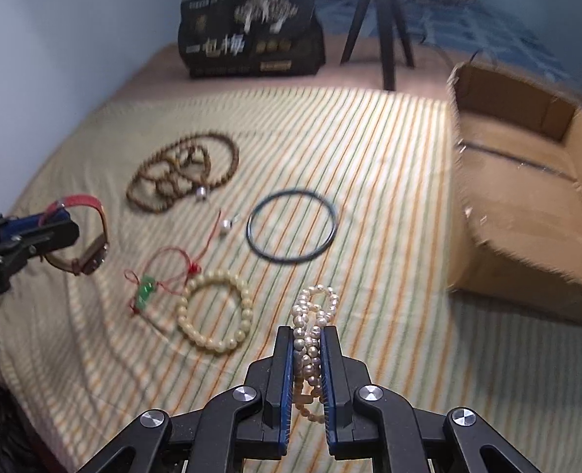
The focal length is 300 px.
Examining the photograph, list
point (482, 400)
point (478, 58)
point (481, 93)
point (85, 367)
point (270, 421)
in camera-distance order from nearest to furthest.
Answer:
1. point (270, 421)
2. point (482, 400)
3. point (85, 367)
4. point (481, 93)
5. point (478, 58)

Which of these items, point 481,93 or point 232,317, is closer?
point 232,317

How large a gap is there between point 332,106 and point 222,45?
221mm

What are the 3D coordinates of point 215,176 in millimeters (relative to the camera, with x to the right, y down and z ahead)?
(-74, -60, 286)

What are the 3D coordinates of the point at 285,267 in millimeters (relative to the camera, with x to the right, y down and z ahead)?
(-4, 22, 215)

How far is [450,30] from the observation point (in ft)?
1.872

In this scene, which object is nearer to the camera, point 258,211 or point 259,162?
point 258,211

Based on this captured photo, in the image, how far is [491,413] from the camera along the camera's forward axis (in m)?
0.130

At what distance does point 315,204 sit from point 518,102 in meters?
0.278

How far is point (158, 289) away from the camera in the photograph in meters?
0.223

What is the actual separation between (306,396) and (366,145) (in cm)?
24.2

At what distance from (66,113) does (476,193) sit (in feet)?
2.229

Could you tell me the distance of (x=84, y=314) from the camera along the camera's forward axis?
0.723ft

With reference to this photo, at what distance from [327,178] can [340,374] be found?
20.2cm

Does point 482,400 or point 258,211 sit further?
point 258,211

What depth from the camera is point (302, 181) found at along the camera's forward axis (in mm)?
261

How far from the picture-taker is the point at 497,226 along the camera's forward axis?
7.76 inches

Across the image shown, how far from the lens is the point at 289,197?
0.253 meters

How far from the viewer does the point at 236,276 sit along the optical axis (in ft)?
0.694

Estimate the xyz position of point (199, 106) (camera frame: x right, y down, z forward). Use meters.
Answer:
(-0.128, -0.183, 0.382)

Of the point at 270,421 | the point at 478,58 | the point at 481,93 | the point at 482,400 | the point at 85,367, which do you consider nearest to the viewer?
the point at 270,421

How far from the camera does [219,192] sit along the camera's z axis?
0.270m

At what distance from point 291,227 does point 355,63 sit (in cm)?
34.0
